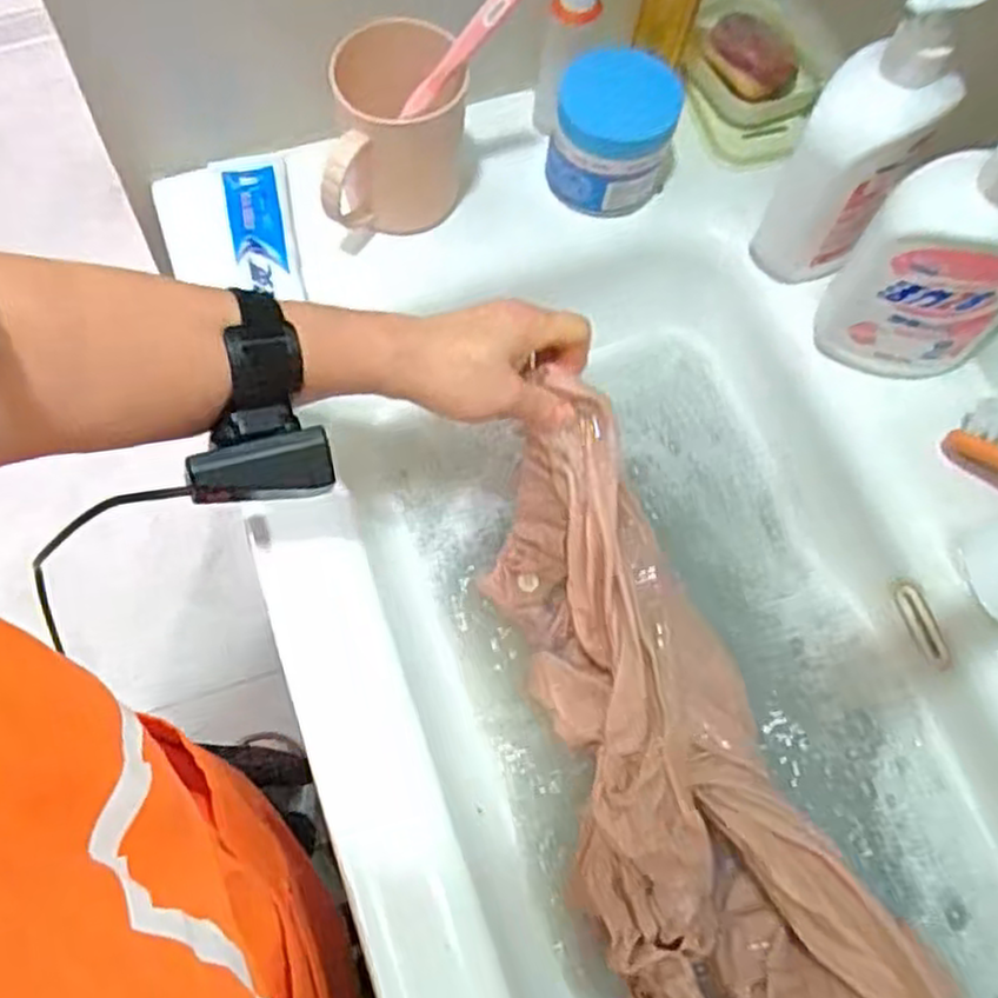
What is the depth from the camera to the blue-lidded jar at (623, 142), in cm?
59.1
